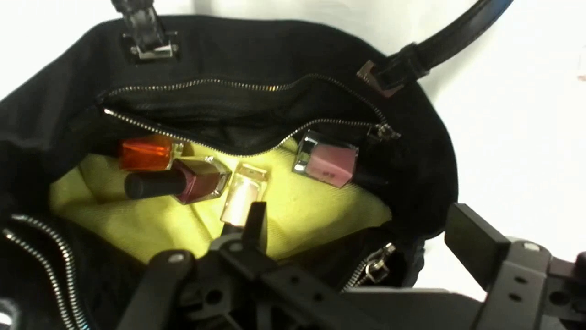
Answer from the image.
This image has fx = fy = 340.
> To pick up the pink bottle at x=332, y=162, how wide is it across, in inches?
1.8 in.
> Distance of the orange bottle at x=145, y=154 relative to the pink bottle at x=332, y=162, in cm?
13.8 cm.
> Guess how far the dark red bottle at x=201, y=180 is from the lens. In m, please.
0.243 m.
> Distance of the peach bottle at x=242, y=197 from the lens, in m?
0.255 m.
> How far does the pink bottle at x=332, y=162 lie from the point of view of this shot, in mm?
246 mm.
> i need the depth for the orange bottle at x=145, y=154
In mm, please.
248 mm.
